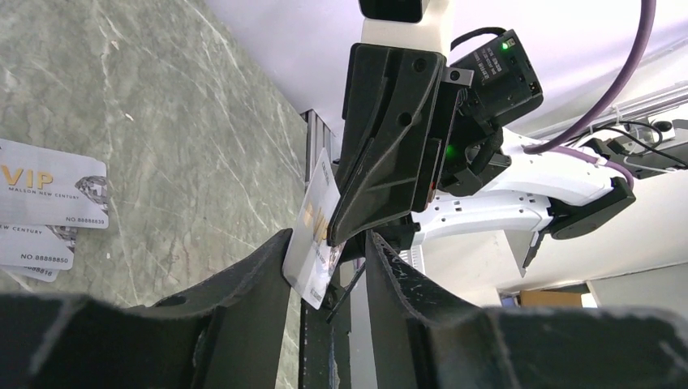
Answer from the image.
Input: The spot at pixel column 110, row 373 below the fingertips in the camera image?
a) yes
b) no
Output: a
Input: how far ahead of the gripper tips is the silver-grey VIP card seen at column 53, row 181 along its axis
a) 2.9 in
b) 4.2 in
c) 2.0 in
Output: a
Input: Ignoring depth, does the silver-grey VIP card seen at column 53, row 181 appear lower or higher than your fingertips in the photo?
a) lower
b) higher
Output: b
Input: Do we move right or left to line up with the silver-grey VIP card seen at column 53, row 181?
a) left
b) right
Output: a
